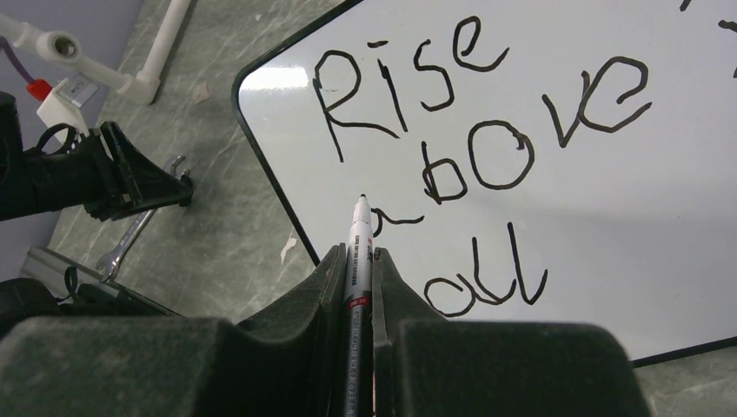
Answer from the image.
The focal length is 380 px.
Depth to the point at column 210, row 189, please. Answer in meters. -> around 0.513 m
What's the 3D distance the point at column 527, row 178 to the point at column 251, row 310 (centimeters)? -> around 34.0 cm
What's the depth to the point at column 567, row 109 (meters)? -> around 0.221 m
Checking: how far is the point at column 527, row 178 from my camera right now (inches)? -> around 9.3 in
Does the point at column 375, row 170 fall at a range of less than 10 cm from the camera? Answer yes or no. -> no
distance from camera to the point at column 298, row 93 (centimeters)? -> around 25.6 cm
